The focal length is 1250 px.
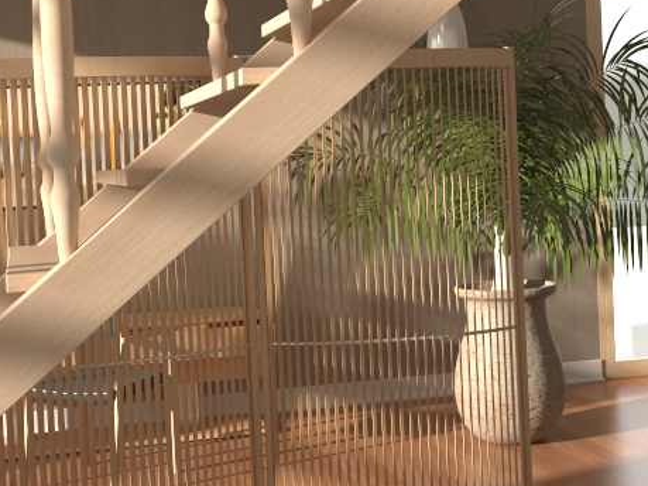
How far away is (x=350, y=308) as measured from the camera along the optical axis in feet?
11.1

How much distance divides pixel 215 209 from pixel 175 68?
1.19 m

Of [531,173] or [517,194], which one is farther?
[531,173]

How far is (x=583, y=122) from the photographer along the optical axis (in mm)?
5558

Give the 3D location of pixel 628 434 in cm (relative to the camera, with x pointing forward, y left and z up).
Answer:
(591, -143, -90)

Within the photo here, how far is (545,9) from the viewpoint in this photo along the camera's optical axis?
7108 mm

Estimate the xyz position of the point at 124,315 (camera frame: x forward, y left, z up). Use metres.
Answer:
(3.22, 0.51, -0.18)

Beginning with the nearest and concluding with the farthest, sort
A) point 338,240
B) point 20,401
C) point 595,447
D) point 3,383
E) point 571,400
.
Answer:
point 3,383 < point 20,401 < point 338,240 < point 595,447 < point 571,400

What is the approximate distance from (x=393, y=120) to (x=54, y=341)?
16.4 ft

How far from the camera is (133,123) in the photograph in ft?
10.5

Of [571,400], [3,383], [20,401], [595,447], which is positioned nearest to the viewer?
[3,383]

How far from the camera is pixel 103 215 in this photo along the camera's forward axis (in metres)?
3.01

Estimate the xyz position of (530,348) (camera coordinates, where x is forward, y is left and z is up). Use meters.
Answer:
(5.69, -0.93, -0.47)

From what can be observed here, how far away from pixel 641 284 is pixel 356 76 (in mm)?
5505

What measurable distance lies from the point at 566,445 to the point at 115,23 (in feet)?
10.3

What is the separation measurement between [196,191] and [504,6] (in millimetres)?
5227

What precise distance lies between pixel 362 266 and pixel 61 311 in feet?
16.0

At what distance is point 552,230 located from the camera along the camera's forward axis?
5.64 metres

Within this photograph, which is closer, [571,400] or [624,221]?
[624,221]

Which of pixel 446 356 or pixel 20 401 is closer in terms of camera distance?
pixel 20 401

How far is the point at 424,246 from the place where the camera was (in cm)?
701

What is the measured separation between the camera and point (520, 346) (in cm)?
354

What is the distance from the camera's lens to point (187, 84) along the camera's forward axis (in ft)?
10.7
